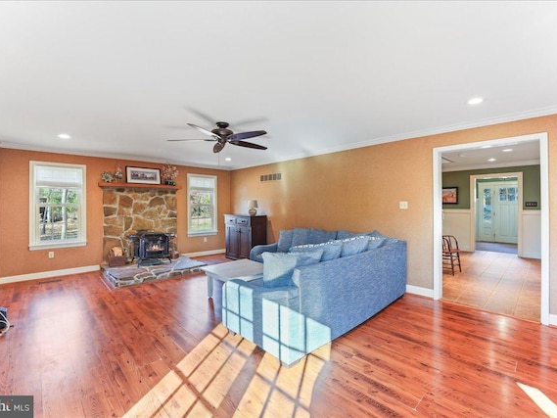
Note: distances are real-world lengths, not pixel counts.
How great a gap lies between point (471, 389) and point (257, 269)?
257cm

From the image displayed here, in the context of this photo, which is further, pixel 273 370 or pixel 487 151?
pixel 487 151

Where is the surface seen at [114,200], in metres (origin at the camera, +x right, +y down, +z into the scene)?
(-3.66, -0.20, 6.09)

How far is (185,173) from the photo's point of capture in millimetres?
7345

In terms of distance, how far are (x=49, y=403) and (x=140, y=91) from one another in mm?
2694

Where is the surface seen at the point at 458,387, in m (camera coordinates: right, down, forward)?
(1.38, 1.37, 2.09)

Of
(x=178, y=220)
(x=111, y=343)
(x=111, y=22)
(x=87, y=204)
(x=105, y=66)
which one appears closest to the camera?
(x=111, y=22)

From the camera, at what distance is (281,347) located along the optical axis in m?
2.34

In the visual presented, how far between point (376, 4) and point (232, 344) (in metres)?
3.00

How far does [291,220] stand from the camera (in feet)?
21.1

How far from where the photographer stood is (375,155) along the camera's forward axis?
472cm

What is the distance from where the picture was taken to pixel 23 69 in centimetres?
230

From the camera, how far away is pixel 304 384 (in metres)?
2.13

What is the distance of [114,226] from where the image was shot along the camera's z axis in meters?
6.09

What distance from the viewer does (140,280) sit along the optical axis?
4.92 m

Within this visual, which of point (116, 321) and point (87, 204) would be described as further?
point (87, 204)

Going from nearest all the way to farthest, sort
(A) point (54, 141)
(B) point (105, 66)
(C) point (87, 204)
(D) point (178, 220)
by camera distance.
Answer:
(B) point (105, 66) < (A) point (54, 141) < (C) point (87, 204) < (D) point (178, 220)

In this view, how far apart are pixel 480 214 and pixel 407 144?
26.2 feet

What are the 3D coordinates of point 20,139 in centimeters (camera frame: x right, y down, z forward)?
(-441, -119, 467)

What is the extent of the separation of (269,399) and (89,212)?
5.65 metres

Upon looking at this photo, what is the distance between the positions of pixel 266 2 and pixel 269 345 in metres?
2.55

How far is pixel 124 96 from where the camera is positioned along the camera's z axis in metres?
2.86
